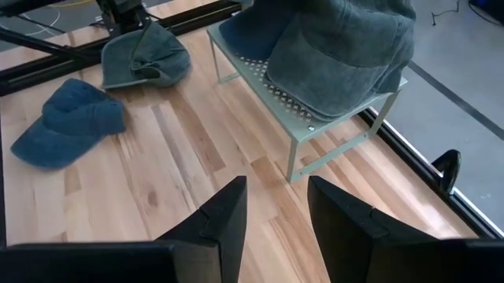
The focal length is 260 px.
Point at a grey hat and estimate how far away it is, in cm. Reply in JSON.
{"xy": [342, 54], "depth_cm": 34.7}
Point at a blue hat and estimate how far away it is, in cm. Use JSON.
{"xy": [253, 30], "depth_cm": 44.9}
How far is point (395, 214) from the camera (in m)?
0.462
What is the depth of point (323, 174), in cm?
50.6
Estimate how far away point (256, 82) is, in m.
0.434
